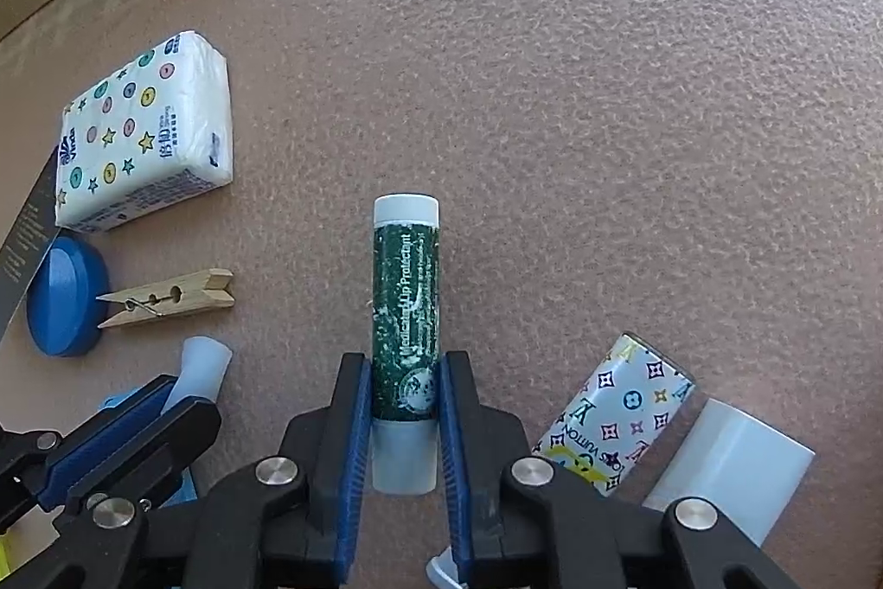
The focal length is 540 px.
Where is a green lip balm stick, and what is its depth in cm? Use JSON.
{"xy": [402, 218], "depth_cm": 12.3}
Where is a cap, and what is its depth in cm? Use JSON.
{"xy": [402, 448], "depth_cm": 11.4}
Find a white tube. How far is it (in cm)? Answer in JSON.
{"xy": [739, 464], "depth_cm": 8.1}
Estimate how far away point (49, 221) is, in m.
0.20
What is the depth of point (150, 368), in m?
0.17
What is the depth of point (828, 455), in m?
0.10
